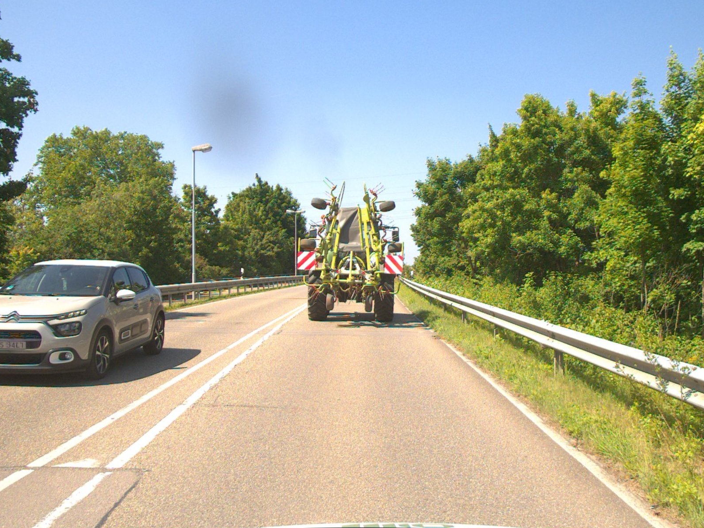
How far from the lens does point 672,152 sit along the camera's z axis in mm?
18521

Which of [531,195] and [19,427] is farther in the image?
[531,195]

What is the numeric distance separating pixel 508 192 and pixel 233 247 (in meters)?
45.8

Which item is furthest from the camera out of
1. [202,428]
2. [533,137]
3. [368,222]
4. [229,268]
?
[229,268]

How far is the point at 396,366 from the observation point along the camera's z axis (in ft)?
34.6

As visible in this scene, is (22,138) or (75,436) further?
(22,138)

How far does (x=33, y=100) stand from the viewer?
2046cm

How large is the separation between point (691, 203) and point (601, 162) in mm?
6886

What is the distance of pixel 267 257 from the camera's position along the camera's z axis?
2991 inches

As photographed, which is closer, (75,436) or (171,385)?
(75,436)

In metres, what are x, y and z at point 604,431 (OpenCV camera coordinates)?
(2.13, 1.34, 5.97)

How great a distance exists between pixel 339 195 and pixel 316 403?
33.1ft

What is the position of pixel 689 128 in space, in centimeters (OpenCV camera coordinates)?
(876, -335, 1834)

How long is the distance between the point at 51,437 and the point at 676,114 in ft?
61.4

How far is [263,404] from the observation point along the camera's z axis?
763 centimetres

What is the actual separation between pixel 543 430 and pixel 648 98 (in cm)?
1637

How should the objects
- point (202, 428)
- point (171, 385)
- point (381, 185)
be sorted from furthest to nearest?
point (381, 185) → point (171, 385) → point (202, 428)

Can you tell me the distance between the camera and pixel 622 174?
1968cm

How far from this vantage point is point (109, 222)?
3454 centimetres

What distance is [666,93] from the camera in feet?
63.0

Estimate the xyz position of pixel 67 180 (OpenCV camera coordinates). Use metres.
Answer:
(-29.29, -8.17, 73.47)

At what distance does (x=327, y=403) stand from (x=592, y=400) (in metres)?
2.82

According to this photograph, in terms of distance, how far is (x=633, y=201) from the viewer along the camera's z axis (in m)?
19.6
